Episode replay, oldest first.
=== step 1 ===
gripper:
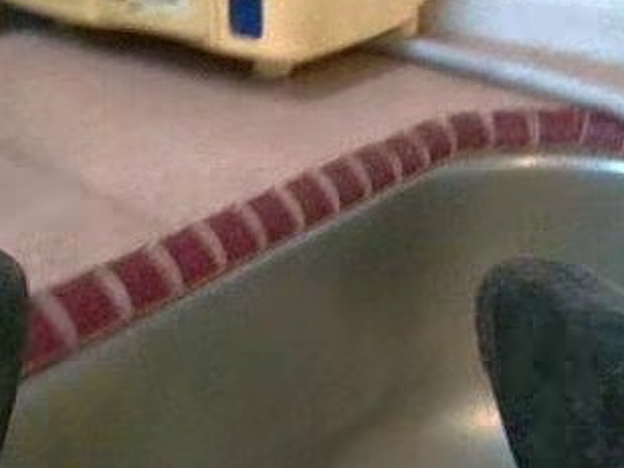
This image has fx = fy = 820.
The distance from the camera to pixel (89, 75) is 40 centimetres.
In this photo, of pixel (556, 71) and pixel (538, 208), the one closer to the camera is pixel (538, 208).
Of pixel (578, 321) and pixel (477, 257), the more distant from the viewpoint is pixel (477, 257).
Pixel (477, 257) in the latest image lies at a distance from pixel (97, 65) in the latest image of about 21 centimetres.
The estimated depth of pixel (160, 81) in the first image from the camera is 39 centimetres.
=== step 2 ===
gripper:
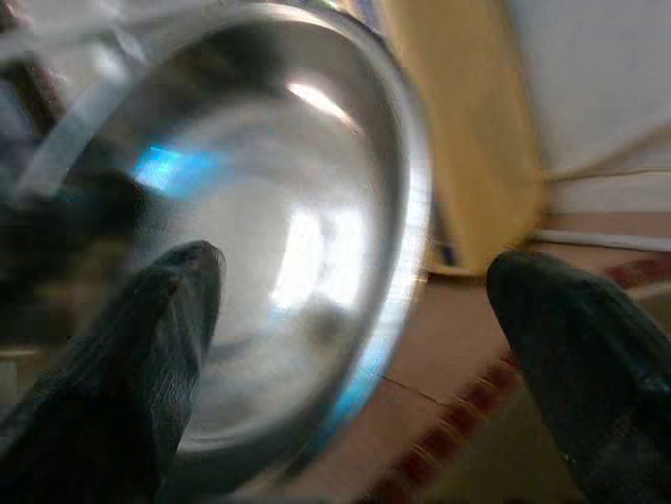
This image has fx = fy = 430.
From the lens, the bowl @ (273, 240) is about 15 centimetres away.
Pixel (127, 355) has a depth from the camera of 6 centimetres.
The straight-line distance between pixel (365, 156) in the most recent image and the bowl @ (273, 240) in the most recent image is 4 centimetres.
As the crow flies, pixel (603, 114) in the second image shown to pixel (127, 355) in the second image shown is 43 centimetres.
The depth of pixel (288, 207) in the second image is 15 centimetres.
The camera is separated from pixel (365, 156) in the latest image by 14 centimetres.
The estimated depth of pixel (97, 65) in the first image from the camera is 41 centimetres.
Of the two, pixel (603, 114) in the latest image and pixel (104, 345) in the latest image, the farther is pixel (603, 114) in the latest image.
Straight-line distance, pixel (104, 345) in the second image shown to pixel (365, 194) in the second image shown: 9 centimetres.
